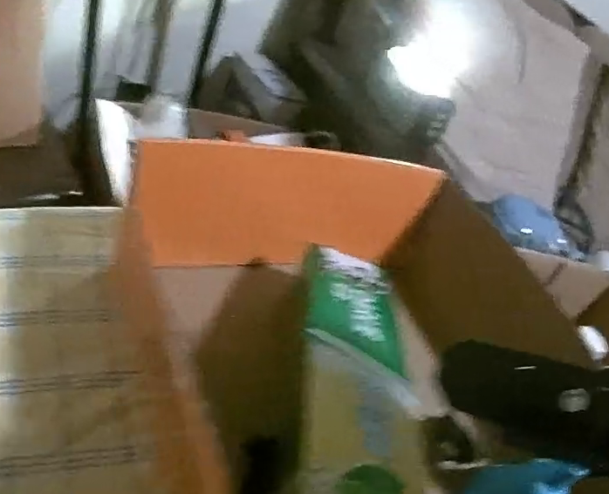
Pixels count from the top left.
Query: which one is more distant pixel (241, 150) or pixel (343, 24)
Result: Pixel (343, 24)
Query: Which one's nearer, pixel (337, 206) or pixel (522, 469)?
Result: Pixel (522, 469)
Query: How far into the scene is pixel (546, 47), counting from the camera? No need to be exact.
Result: Approx. 1062 millimeters
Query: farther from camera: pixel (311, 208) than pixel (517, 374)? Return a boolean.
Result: True
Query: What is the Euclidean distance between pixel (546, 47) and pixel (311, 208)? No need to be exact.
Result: Approx. 982 millimeters
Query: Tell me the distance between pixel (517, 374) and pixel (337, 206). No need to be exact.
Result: Approx. 267 millimeters
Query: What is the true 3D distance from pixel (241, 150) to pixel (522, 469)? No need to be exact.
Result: Approx. 248 millimeters
